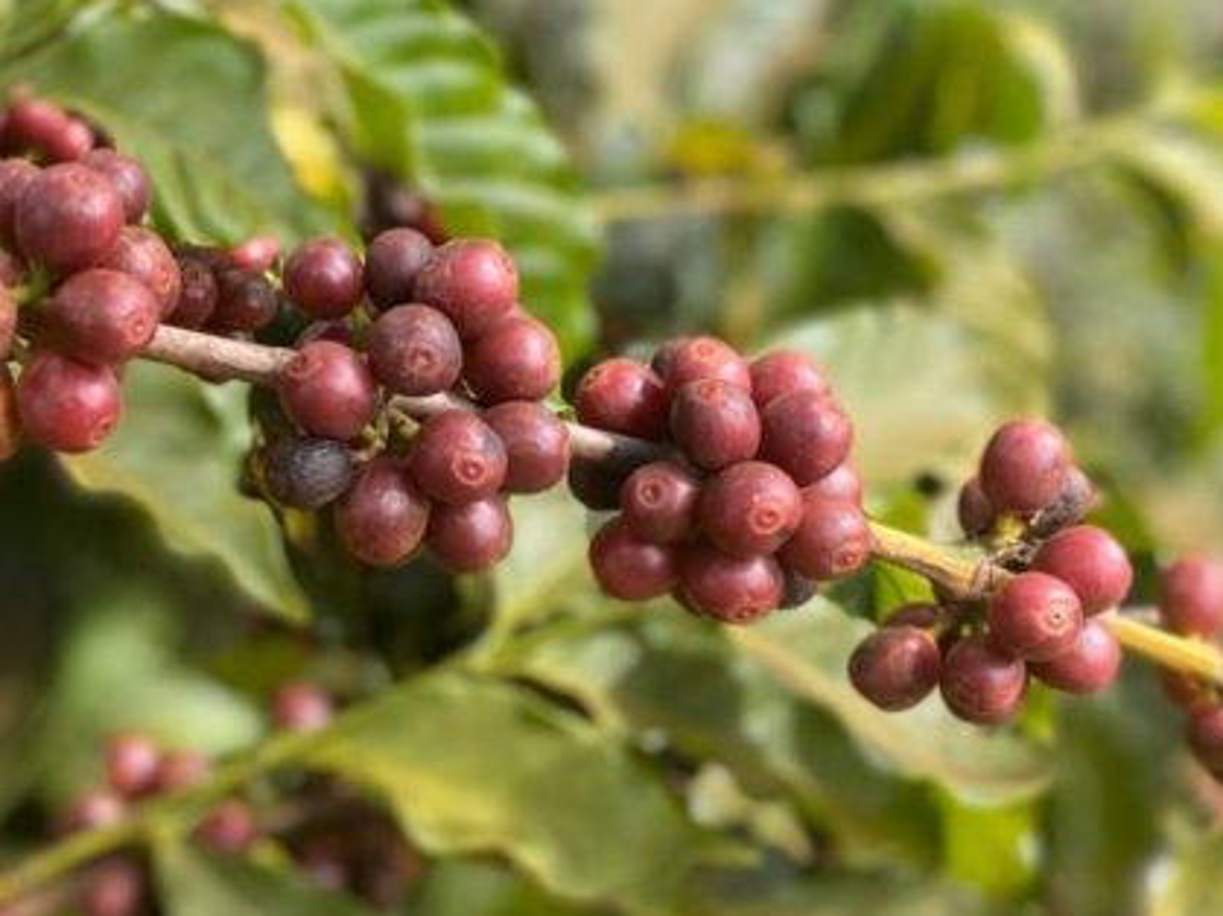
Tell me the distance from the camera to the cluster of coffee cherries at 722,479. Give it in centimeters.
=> 36.8 centimetres.
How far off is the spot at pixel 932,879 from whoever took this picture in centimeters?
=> 49.3 centimetres.
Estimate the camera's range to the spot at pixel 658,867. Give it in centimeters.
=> 47.9 centimetres.
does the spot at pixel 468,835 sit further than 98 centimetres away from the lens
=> No.
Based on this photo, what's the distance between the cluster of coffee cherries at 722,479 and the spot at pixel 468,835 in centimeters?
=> 13.2 centimetres.
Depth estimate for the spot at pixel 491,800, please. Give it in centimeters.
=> 48.6 centimetres.
